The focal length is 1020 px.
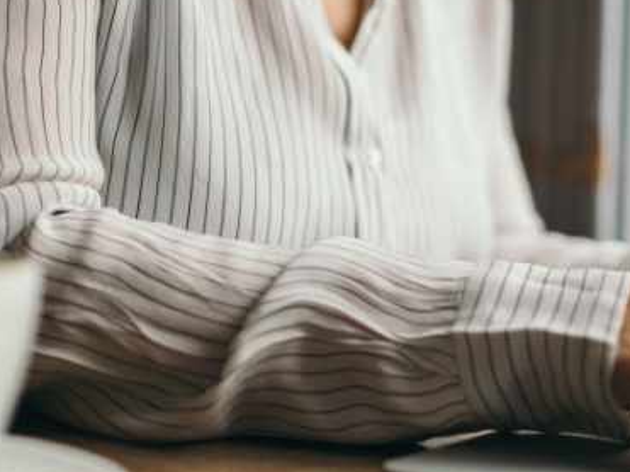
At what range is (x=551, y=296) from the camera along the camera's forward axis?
19.8 inches

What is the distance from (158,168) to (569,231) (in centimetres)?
120

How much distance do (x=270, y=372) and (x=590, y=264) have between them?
50cm

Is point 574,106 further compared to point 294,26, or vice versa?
point 574,106

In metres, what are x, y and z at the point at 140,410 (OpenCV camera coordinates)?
(-0.09, 0.09, 0.56)

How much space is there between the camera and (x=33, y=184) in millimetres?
607

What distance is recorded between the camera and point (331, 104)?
852 millimetres

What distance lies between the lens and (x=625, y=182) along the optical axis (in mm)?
1729

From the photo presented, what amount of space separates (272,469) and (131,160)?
0.34 m

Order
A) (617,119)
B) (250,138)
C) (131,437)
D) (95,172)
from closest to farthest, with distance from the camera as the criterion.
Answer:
(131,437)
(95,172)
(250,138)
(617,119)

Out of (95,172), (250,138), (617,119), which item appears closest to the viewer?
(95,172)

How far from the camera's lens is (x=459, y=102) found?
1101 mm

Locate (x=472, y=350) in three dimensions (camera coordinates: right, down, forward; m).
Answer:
(0.08, 0.06, 0.51)

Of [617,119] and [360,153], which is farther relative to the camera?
[617,119]

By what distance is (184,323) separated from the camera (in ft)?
1.84

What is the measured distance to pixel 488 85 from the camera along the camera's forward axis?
1.23m

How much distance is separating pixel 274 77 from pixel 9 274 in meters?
0.55

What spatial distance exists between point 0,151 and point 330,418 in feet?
0.83

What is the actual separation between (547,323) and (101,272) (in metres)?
0.24

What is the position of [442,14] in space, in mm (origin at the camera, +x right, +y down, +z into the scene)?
(140, -243, 1122)

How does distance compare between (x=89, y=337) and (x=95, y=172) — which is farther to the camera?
(x=95, y=172)

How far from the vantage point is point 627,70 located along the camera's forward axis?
1.74 m

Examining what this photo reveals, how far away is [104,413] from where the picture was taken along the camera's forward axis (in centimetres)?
57
